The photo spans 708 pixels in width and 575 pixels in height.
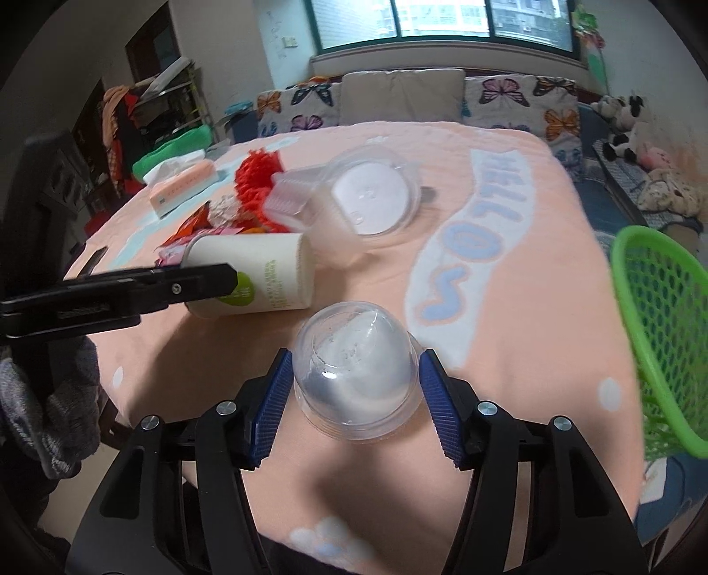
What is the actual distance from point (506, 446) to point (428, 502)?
0.076 m

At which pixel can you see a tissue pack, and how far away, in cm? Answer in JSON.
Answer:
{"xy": [182, 190], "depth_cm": 45.1}

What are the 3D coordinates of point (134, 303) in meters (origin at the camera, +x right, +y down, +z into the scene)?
(-0.090, 0.007, 0.083)

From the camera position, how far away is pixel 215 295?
139 millimetres

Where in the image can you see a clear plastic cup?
(356, 372)

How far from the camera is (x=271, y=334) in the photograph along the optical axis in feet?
0.615

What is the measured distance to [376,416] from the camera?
109mm

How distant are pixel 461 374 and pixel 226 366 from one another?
15.7cm

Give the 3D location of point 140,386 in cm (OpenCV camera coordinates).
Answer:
(-18.7, 8.7, 16.8)

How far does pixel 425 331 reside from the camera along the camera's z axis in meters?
0.170

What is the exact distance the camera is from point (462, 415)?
0.234 feet

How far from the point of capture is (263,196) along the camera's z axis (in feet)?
0.645

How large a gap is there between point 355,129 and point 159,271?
57.7cm

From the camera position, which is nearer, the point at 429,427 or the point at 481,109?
the point at 429,427

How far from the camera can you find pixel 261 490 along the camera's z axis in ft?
0.366

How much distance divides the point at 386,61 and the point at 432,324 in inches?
81.98

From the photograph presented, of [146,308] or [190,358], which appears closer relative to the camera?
[146,308]

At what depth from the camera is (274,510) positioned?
103 mm

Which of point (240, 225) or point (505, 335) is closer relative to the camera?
point (505, 335)

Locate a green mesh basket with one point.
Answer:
(659, 327)
